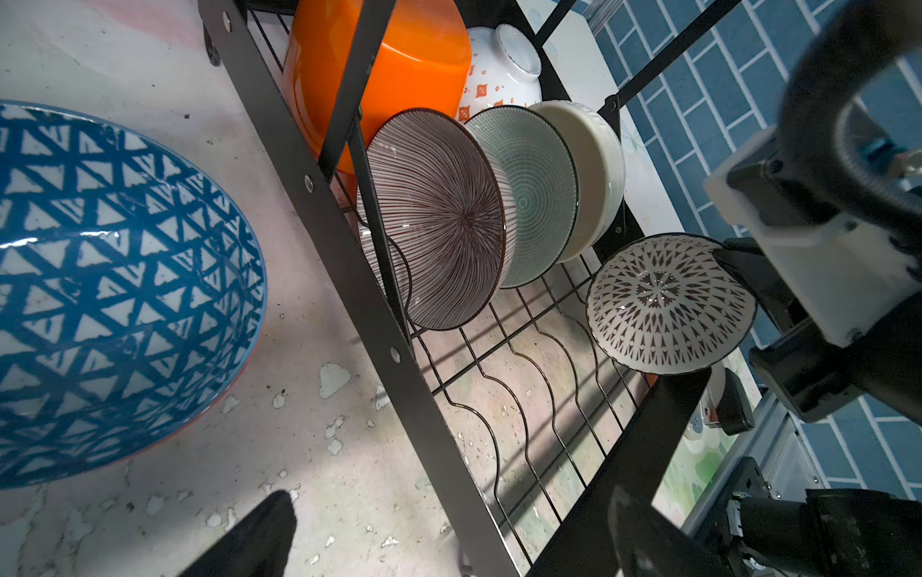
- sideways alignment to the blue bowl at (115, 279) (millimetres; use signs: + is right): -149
- TCP vertical move in camera frame for the blue bowl at (115, 279): up
- Vertical fingertip aim correction toward the orange bowl at (389, 65) (wrist cam): up
- shift to point the jaws at the dish rack at (351, 269) (millimetres; positive means right and down): -49, -32
- L/R of the orange bowl at (389, 65) w.r.t. gripper: left
